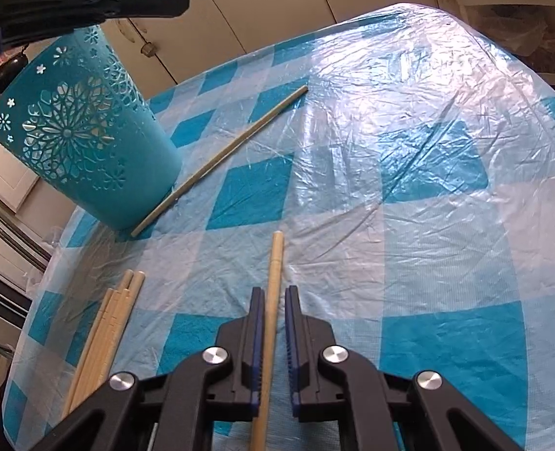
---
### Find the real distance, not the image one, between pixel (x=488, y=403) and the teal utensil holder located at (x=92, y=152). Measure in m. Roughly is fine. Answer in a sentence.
Pixel (x=488, y=403) and the teal utensil holder located at (x=92, y=152) are 0.26 metres apart.

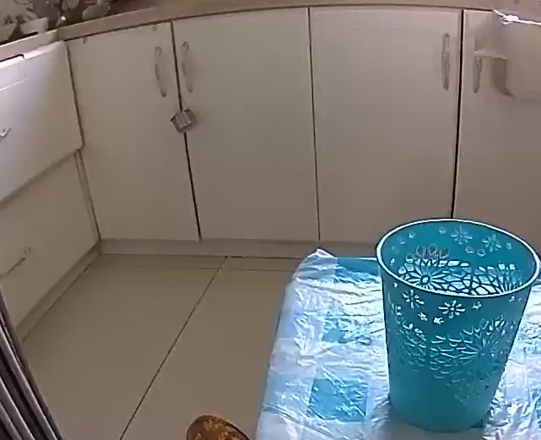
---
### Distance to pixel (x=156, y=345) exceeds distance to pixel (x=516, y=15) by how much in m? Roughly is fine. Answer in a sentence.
Behind pixel (x=516, y=15), at a greater camera distance, sits pixel (x=156, y=345), by 0.20 metres.

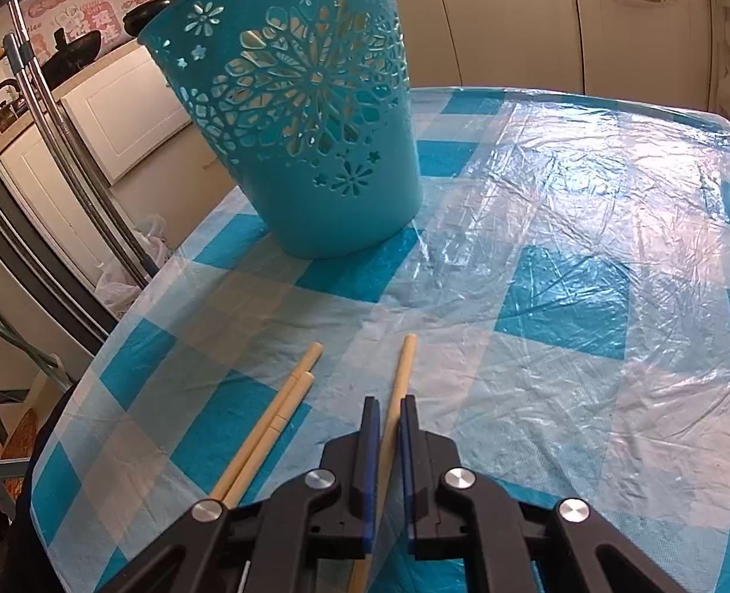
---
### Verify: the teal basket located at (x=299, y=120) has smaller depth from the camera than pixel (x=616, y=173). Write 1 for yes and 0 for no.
1

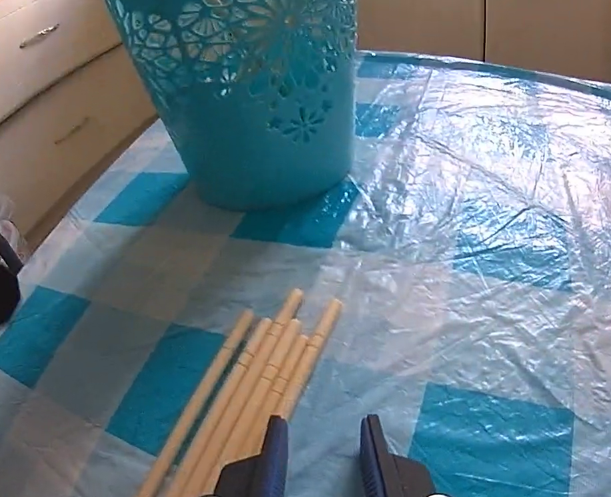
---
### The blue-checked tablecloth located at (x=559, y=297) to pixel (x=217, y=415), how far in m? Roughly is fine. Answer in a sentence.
In the real scene, the blue-checked tablecloth located at (x=559, y=297) and pixel (x=217, y=415) are separated by 0.15 metres, point to point.

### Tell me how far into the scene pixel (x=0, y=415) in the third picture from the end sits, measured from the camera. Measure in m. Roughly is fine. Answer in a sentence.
The distance between the lens and pixel (x=0, y=415) in the third picture from the end is 0.40 metres.

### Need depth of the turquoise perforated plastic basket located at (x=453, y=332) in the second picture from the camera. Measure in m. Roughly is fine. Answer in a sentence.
By my estimate, the turquoise perforated plastic basket located at (x=453, y=332) in the second picture is 0.37 metres from the camera.

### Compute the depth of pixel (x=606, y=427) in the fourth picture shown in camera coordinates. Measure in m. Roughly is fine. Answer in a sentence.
The camera sees pixel (x=606, y=427) in the fourth picture shown at a depth of 0.10 metres.

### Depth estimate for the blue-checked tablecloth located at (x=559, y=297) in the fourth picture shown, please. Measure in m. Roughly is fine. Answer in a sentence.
The estimated depth of the blue-checked tablecloth located at (x=559, y=297) in the fourth picture shown from the camera is 0.15 metres.

